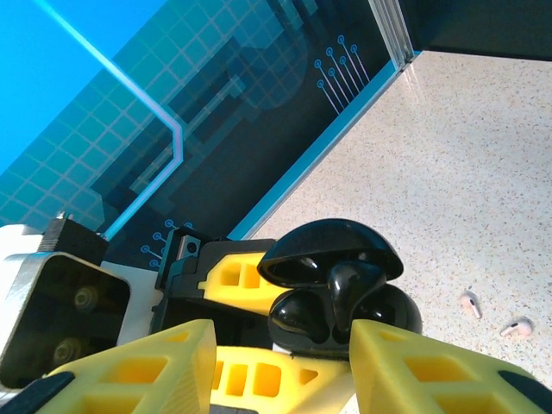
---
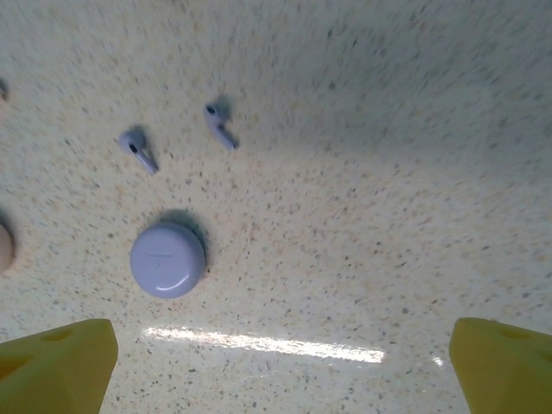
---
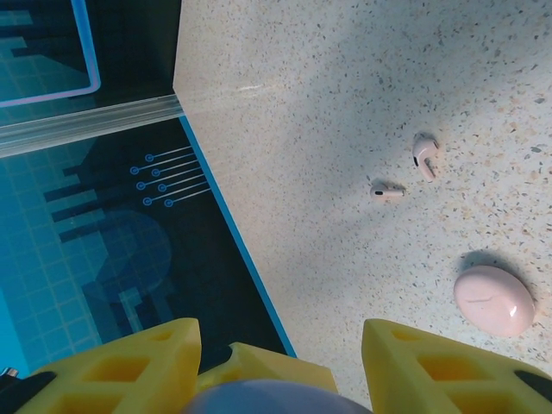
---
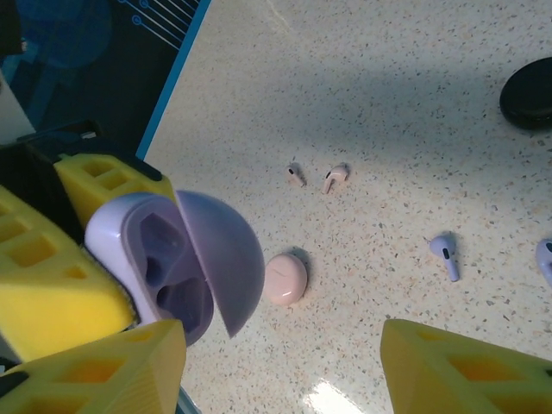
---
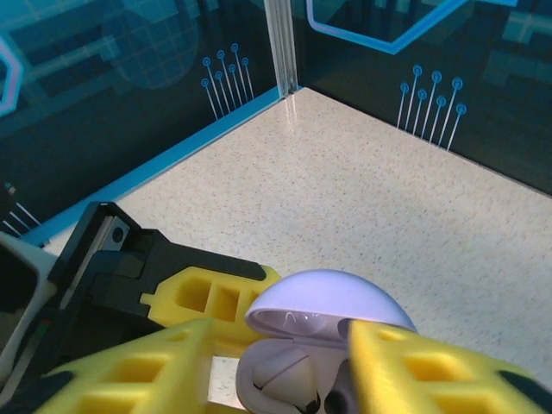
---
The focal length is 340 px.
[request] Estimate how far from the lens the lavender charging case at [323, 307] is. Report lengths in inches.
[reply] ~3.4in
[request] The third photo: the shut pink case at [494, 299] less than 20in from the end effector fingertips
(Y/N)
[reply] Y
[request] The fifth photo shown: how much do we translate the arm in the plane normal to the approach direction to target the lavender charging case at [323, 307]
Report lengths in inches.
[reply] 0.4in to the right, 0.5in up
